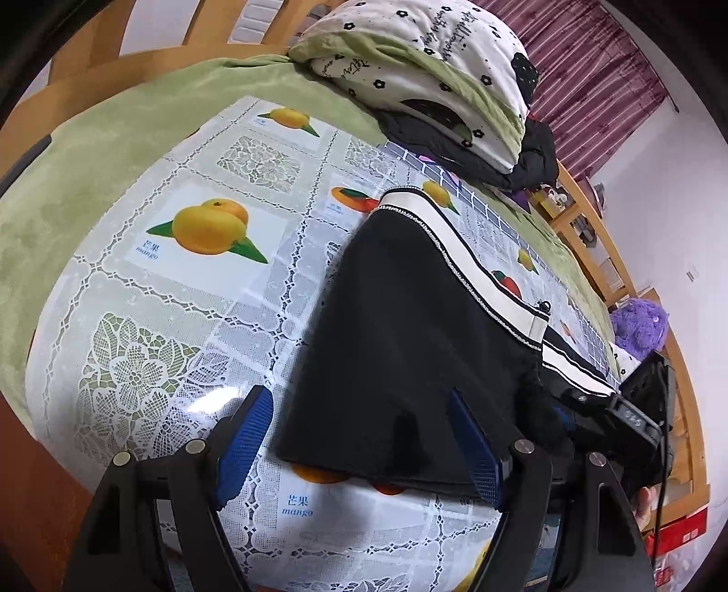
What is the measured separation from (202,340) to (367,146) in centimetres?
36.8

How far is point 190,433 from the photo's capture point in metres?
0.107

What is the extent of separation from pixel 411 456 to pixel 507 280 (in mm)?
357

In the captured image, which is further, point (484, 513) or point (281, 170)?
point (281, 170)

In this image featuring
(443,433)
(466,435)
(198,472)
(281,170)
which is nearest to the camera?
(198,472)

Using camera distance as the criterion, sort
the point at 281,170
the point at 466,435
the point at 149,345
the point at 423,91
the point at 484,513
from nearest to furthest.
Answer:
1. the point at 466,435
2. the point at 149,345
3. the point at 484,513
4. the point at 281,170
5. the point at 423,91

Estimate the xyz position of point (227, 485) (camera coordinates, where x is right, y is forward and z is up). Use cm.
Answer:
(-3.9, 6.4, -5.0)

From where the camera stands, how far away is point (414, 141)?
1.613ft

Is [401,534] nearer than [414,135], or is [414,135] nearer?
[401,534]

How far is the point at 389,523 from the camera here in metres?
0.133

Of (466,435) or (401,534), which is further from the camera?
(401,534)

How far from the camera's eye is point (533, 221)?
2.728ft

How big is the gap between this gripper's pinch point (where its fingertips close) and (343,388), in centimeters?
1.3

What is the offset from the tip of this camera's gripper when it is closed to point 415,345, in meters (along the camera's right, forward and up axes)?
(0.035, 0.042, 0.016)

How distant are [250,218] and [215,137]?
0.127 meters

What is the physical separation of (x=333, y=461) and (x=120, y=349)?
0.400 feet

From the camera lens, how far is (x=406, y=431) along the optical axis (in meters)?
0.139

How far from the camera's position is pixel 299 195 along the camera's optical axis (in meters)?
0.237

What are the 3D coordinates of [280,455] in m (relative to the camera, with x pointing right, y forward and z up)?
(-0.040, 0.125, -0.070)

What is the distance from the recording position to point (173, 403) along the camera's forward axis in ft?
0.355

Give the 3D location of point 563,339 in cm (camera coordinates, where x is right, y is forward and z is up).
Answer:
(33.9, 37.4, -4.0)

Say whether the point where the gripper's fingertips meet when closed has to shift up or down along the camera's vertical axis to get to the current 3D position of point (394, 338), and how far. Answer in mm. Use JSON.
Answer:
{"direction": "up", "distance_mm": 21}

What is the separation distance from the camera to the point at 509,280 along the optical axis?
0.400 metres

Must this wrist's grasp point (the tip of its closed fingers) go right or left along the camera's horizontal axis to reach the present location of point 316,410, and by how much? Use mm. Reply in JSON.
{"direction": "left", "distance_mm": 21}

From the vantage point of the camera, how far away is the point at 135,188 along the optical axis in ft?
0.469

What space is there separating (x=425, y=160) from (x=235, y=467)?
0.587 m

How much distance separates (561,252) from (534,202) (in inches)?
37.31
